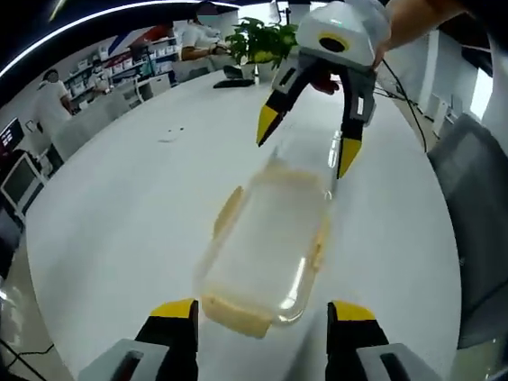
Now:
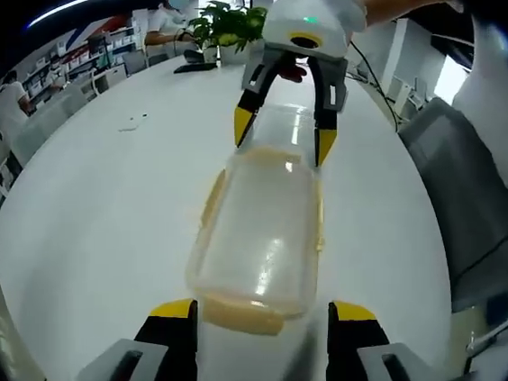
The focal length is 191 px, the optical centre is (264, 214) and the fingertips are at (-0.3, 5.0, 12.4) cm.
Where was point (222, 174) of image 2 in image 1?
[238, 191]
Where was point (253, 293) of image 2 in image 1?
[252, 298]
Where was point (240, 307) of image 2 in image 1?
[238, 309]
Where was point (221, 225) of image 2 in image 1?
[233, 236]
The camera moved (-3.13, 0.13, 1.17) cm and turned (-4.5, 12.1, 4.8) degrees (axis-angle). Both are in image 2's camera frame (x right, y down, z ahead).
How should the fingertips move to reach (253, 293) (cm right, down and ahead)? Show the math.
In image 1: (252, 298)
Lens distortion: small
With the camera's turn undone = (252, 298) rotated by (4.5, -12.1, -4.8) degrees = (218, 285)
Disparity in x = 218 - 253 = -35 px
Pixels from centre = 218 - 264 = -46 px
Depth = (focal length × move right - pixels from centre × move ahead) / disparity = (191 × (-3.13) - (-46) × 1.17) / (-35) = (-597.83 - (-53.82)) / (-35) = -544.01 / (-35) = 15.5 cm
Right of the camera ≈ -0.9 cm
Down from the camera ≈ 6.8 cm
Offset = (right, down, depth) - fingertips = (-0.9, 6.8, 15.5) - (-0.3, 5.0, 12.4) = (-0.6, 1.8, 3.1) cm
Is that point where the fingertips would close? no
